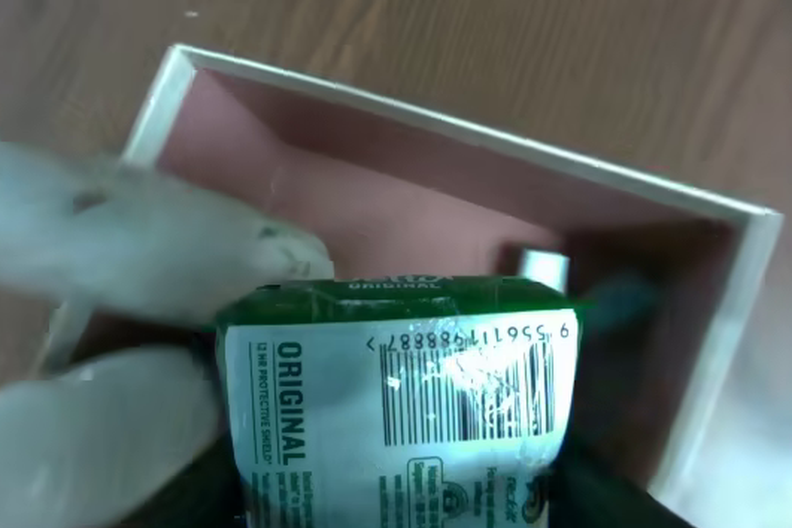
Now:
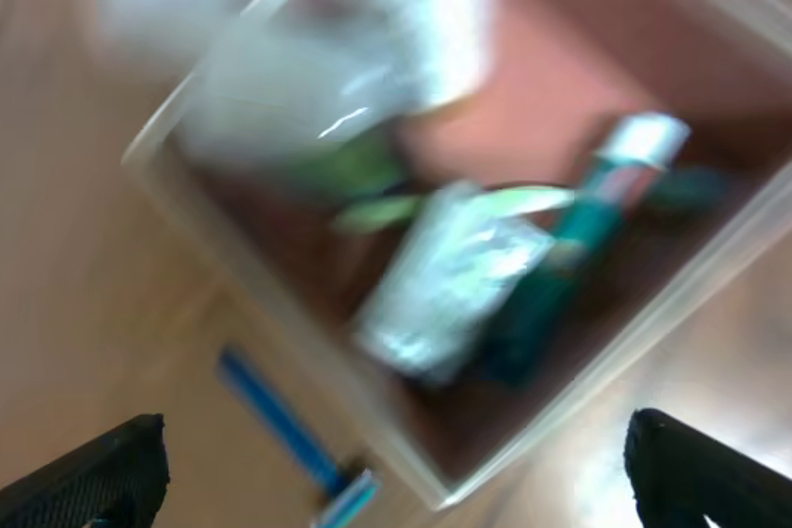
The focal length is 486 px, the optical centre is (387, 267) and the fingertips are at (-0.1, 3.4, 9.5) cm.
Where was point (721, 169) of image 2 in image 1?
[637, 276]
